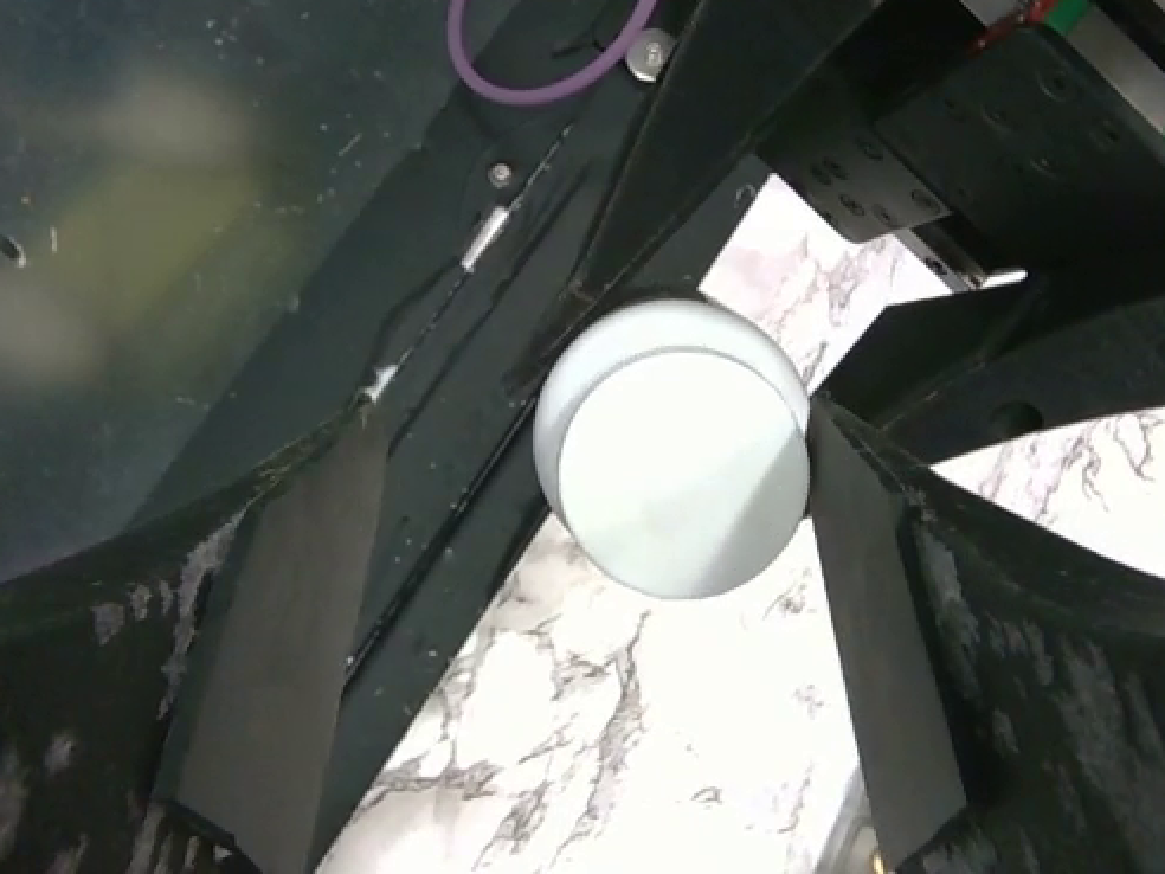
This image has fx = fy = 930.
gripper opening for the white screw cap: 4.4 cm
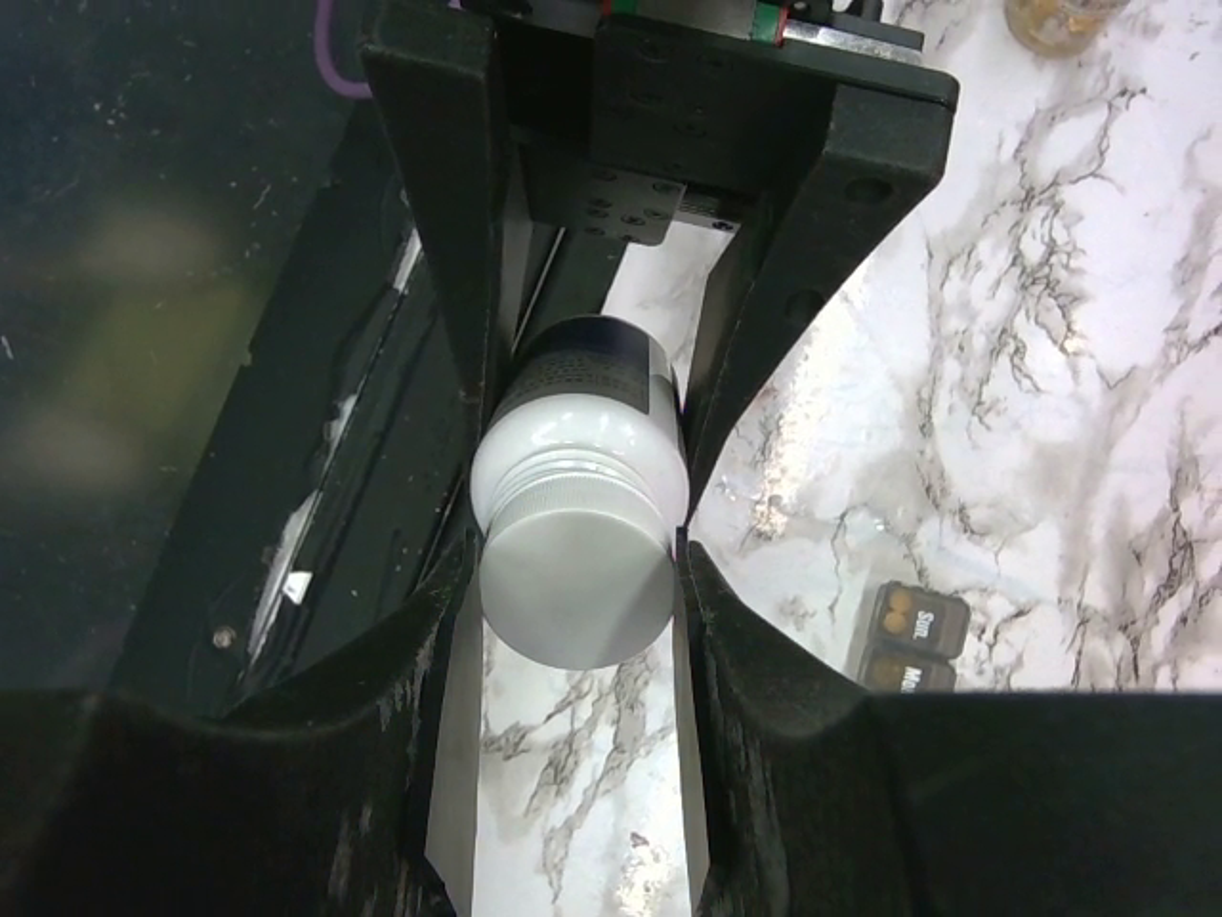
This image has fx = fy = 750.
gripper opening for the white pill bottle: 4.9 cm
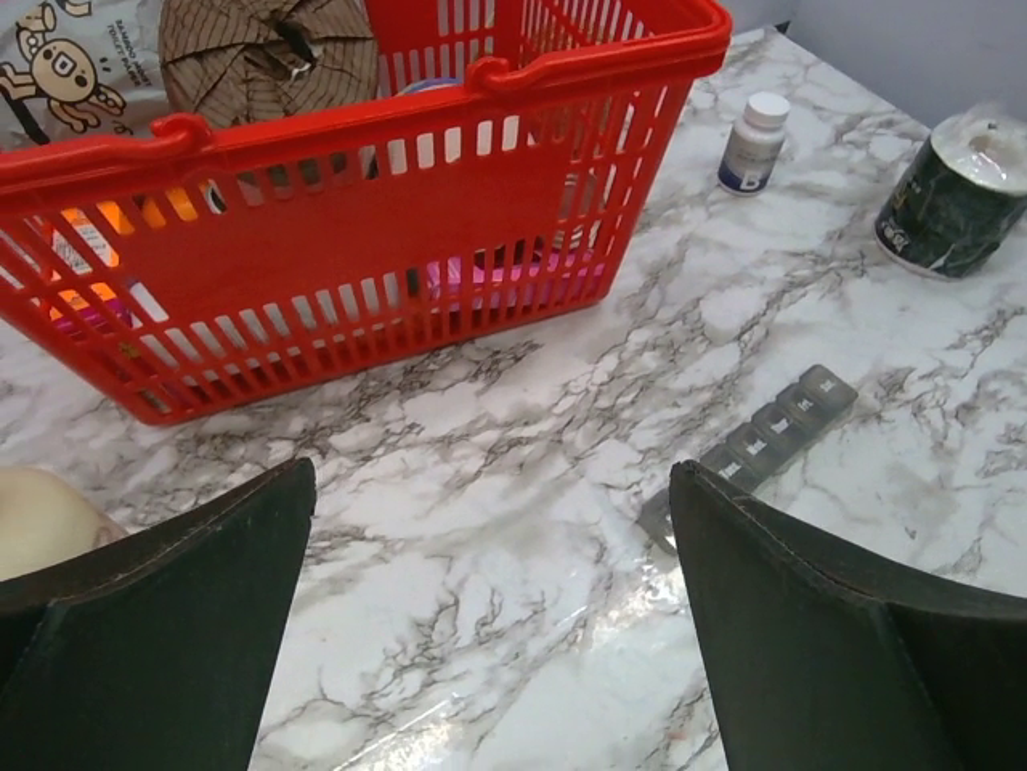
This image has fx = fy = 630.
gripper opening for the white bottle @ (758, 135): 4.9 cm
